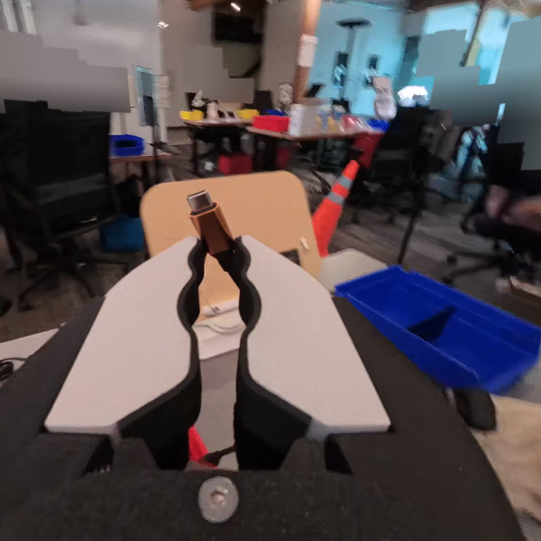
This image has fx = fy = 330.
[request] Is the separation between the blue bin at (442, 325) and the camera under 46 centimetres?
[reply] No.
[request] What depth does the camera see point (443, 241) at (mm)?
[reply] 3093 millimetres.
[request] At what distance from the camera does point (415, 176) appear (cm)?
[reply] 358.1 centimetres.
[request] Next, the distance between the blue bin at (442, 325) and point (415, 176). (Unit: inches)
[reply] 125.8 inches.
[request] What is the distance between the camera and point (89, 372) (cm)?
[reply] 6.8 centimetres.
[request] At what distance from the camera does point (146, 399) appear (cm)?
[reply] 6.4 centimetres.
